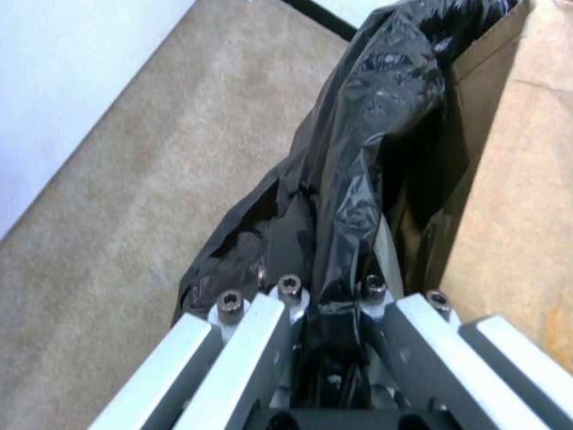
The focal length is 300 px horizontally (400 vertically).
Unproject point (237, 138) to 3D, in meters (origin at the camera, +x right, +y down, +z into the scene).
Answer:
(-0.124, -0.146, 0.764)

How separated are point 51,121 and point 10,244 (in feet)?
0.542

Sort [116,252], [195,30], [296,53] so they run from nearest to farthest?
[116,252]
[195,30]
[296,53]

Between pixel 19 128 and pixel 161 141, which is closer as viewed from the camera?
pixel 19 128

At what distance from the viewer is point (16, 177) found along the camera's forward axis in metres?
0.457

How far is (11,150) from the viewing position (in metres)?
0.432

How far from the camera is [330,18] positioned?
3.862 feet

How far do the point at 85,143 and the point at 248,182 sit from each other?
34.3cm

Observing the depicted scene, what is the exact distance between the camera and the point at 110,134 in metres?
0.639

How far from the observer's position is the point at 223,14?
989mm

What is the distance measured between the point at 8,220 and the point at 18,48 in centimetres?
21.2

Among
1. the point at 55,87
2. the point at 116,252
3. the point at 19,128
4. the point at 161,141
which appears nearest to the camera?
the point at 19,128

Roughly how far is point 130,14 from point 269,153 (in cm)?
38.0

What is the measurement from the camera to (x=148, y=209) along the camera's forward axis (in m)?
0.597

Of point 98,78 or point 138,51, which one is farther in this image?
point 138,51

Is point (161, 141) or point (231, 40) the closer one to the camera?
point (161, 141)

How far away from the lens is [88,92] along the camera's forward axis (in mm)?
562

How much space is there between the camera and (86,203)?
55.8 centimetres

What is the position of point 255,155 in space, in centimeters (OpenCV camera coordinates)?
(-7.8, -11.4, 76.0)

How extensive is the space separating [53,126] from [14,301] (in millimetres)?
218

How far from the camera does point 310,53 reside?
3.502ft

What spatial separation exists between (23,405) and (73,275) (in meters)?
0.151

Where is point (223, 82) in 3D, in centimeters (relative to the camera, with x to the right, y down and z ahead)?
(-17.7, -28.0, 83.8)
